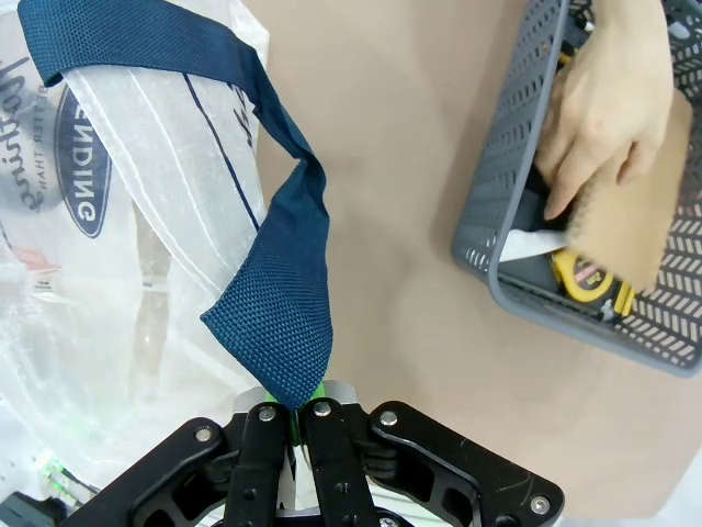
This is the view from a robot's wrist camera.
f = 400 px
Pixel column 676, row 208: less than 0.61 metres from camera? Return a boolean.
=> true
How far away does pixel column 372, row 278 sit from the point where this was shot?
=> 0.347 metres
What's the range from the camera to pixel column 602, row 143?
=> 0.209 metres
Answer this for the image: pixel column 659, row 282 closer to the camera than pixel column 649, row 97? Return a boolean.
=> false
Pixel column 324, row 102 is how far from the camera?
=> 0.329 metres
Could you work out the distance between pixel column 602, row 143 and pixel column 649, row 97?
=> 0.048 metres
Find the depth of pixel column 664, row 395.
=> 0.336 metres
